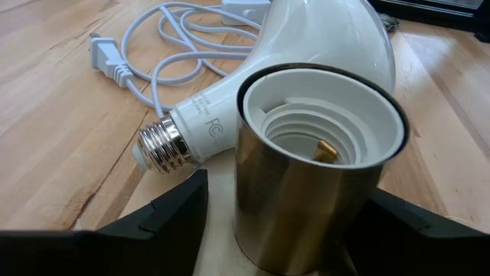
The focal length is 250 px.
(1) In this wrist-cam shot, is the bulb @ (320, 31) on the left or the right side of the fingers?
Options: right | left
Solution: right
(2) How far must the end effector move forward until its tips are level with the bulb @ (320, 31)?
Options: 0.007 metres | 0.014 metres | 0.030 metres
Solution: 0.030 metres
